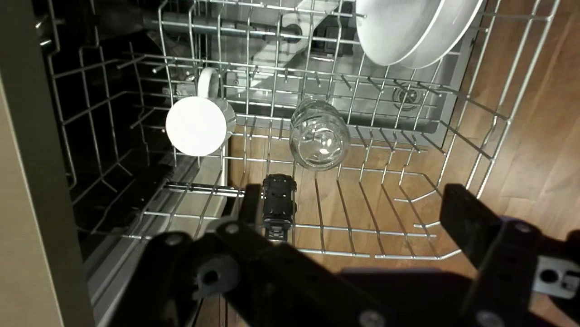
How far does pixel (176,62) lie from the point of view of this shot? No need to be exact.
About 50cm.
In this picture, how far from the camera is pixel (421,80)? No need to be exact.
About 53cm.
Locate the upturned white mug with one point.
(196,127)
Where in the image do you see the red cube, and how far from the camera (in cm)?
I can't see the red cube here.
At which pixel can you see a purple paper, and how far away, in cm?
I don't see the purple paper anywhere in the frame.
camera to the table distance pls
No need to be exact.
I can't see the table here.
